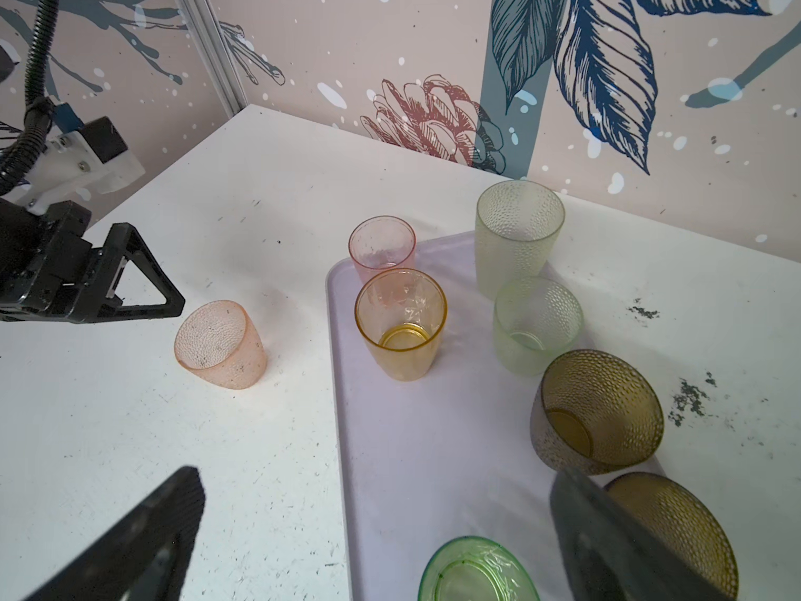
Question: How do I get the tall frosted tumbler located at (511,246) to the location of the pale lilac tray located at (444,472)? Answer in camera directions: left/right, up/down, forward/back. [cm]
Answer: Left 6 centimetres, down 19 centimetres, forward 0 centimetres.

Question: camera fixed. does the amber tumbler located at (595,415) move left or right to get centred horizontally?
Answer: Left.

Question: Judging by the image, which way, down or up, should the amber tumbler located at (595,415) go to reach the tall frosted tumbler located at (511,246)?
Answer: Up.

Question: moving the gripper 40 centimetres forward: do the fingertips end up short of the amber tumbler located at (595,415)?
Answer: No.

